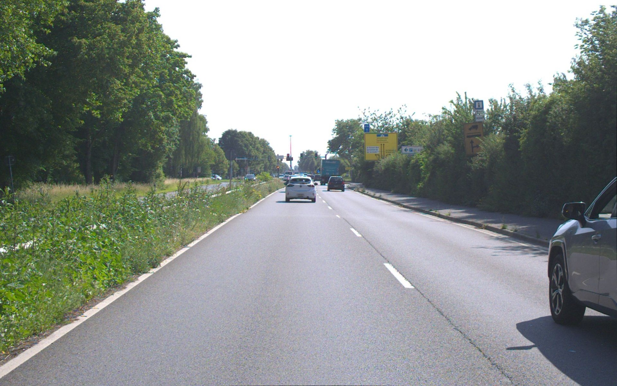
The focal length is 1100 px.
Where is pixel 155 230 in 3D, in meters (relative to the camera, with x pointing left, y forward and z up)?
(2.54, 18.46, -0.69)

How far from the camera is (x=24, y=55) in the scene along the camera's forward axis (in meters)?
45.9

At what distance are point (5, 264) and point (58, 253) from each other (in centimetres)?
267

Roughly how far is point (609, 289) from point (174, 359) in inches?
152

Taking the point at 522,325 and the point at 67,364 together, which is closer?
the point at 67,364

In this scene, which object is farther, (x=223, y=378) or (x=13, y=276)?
(x=13, y=276)

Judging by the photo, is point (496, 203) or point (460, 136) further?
point (460, 136)

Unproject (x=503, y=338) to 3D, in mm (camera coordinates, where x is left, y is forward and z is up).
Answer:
(-1851, 10340, -1389)

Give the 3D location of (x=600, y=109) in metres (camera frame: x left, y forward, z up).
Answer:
(-8.01, 30.04, 2.14)

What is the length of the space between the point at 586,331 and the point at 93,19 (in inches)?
1961

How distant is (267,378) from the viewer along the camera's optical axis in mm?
8260

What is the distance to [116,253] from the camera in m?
14.2

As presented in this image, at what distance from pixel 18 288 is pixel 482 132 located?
1700 inches

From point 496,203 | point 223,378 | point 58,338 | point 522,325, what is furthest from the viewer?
point 496,203

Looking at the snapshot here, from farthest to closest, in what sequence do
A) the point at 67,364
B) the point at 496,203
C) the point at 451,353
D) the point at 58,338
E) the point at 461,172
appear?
the point at 461,172 > the point at 496,203 > the point at 58,338 > the point at 451,353 > the point at 67,364

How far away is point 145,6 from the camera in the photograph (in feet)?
193

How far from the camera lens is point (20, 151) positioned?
60174 millimetres

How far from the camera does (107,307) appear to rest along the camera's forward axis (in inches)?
483

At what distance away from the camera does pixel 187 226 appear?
22967 mm

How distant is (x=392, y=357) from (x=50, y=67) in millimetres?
48981

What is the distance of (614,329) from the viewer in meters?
10.1

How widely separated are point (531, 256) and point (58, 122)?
4181cm

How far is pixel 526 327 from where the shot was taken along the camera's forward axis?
11.0 meters
